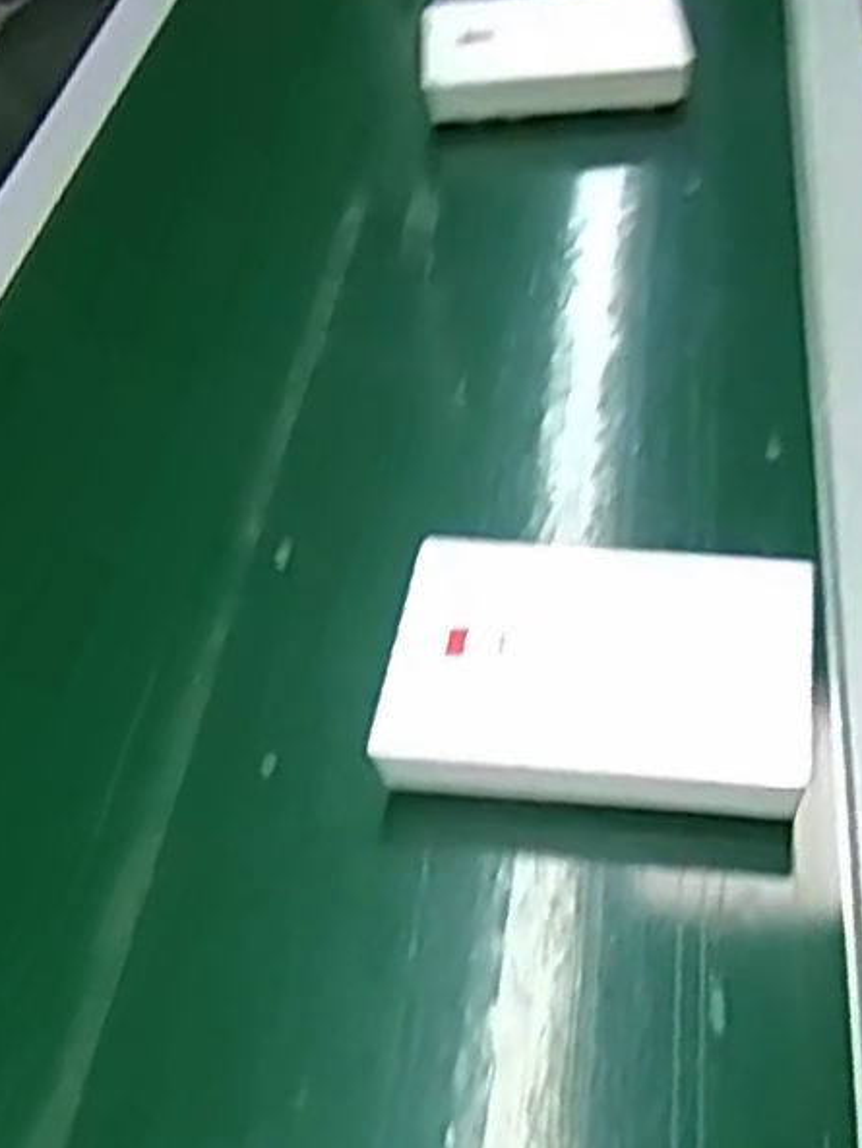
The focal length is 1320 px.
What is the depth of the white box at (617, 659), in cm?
46.1
